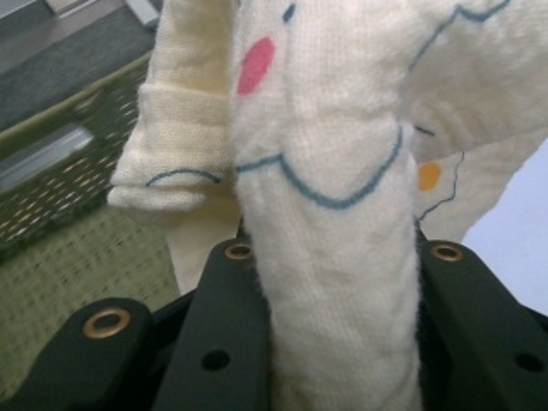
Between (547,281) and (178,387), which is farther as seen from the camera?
(547,281)

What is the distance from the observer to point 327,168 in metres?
0.057

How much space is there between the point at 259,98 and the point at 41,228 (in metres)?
0.354

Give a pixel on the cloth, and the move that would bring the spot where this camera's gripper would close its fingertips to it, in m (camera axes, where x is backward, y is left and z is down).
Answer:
(338, 172), offset (0.055, 0.008, -0.012)

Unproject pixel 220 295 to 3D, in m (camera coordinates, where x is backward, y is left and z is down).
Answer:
(-0.070, 0.010, 0.017)

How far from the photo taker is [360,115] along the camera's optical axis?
0.189ft

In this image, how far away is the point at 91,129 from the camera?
0.293 metres

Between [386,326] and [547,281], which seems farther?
[547,281]

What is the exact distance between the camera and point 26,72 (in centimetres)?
127.7

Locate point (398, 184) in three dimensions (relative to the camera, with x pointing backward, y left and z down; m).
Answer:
(-0.060, -0.021, -0.004)

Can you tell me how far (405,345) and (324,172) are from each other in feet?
0.108

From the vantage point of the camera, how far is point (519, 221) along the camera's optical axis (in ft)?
1.045

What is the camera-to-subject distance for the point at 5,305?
32.5 centimetres

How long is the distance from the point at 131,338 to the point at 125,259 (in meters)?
0.291

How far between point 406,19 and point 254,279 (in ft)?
0.178

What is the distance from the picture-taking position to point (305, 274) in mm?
60

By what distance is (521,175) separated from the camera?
335 mm

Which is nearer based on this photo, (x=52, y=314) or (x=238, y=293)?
(x=238, y=293)
